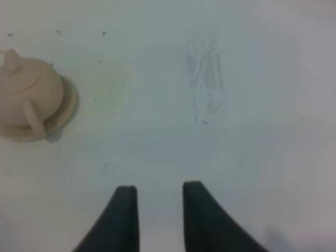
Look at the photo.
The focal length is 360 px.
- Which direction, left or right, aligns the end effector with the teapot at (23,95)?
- left
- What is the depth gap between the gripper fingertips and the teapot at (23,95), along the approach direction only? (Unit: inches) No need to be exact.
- approximately 11 inches
